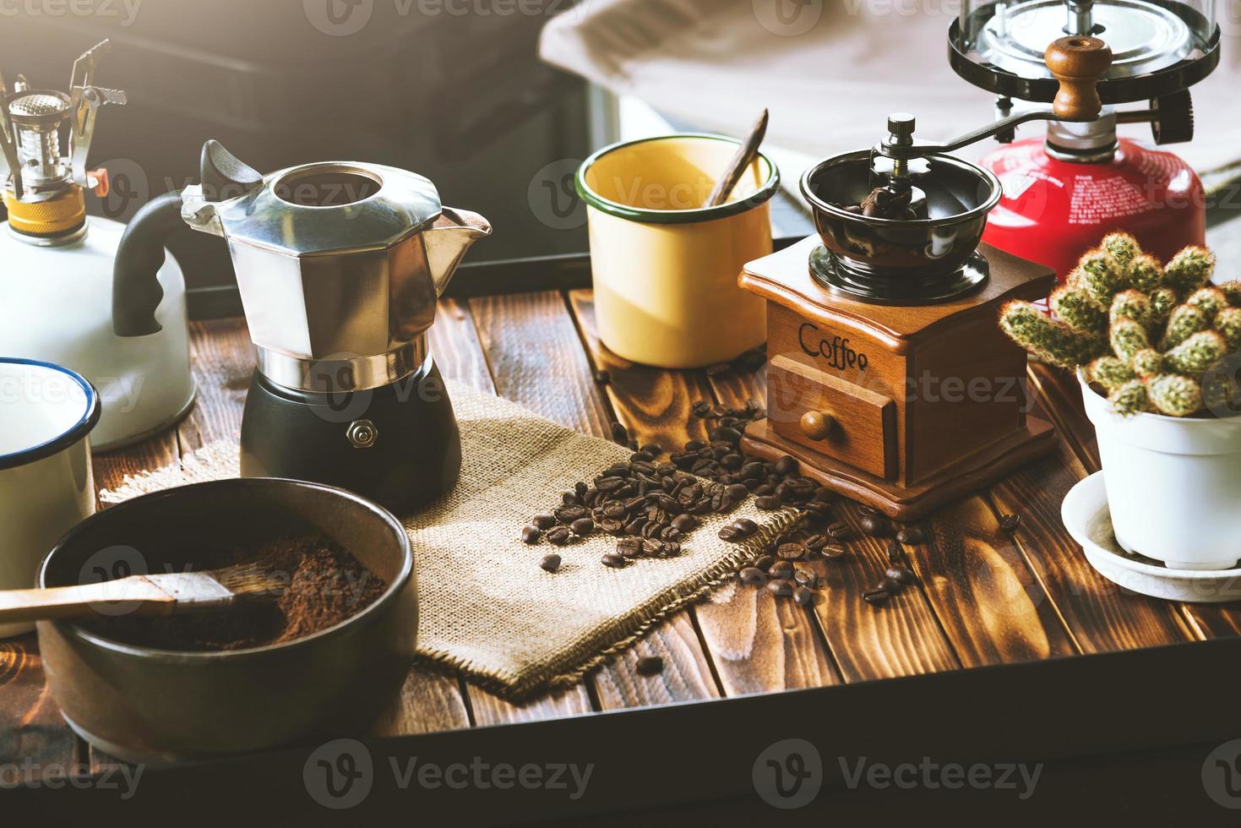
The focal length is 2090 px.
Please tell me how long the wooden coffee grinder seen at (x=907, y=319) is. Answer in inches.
approximately 9 in
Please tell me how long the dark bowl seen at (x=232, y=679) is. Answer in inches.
approximately 6 in
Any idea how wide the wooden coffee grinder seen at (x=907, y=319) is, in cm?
approximately 13 cm
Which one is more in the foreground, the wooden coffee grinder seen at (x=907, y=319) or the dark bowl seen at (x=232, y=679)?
the dark bowl
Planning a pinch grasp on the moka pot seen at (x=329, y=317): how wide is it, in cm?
approximately 16 cm
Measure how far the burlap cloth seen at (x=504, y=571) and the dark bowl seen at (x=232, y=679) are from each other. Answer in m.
approximately 0.17 m
